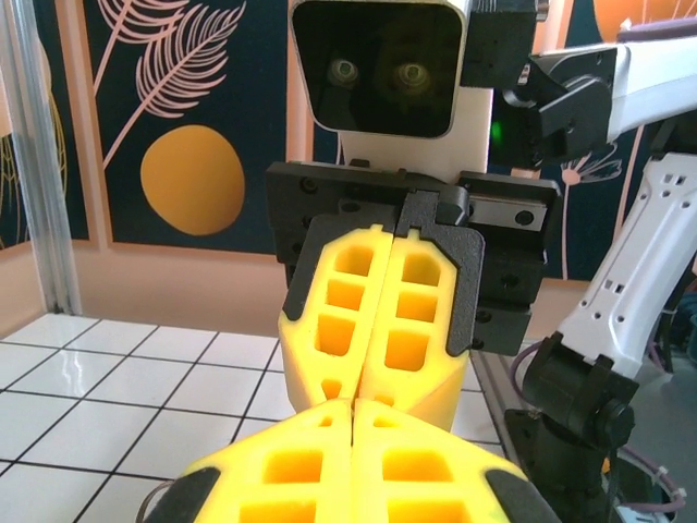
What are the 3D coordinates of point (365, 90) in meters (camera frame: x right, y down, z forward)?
(0.005, -0.050, 0.123)

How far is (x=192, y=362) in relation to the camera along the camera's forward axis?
1.987 feet

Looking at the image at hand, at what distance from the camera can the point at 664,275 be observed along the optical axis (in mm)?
362

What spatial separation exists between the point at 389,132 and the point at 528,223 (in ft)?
0.194

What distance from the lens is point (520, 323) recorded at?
160mm

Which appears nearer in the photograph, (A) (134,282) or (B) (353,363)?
(B) (353,363)

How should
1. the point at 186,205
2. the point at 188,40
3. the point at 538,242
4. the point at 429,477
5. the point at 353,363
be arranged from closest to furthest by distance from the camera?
the point at 429,477, the point at 353,363, the point at 538,242, the point at 188,40, the point at 186,205

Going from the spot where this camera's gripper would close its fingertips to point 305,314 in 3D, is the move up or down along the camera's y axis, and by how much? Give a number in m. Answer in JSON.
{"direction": "up", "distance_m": 0.021}

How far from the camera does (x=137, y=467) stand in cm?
42.5

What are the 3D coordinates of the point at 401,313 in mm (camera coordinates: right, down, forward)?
(15, 14, 119)

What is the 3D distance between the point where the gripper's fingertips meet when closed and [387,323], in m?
0.028

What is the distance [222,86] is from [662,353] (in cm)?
80.1

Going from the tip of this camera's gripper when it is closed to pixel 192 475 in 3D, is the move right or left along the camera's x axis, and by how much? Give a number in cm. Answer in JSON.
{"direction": "left", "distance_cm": 2.4}

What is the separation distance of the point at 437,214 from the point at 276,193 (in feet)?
0.192

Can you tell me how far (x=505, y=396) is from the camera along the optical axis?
57.3cm

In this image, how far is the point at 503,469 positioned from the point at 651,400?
678 millimetres

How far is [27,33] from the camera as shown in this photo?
0.641 metres

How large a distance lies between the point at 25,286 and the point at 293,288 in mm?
800

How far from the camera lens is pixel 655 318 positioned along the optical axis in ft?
1.218

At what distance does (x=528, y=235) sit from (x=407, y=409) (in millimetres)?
84

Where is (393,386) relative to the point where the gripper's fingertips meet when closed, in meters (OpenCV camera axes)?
(0.010, -0.005, 0.009)

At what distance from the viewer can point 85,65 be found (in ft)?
2.176

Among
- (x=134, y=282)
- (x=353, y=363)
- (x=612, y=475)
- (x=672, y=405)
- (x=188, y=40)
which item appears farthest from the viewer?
(x=134, y=282)

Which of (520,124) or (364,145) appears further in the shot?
(520,124)

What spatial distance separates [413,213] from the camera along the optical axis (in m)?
0.132

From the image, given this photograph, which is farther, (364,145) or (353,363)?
(364,145)

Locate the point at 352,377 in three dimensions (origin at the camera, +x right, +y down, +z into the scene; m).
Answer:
(0.001, 0.027, 0.104)
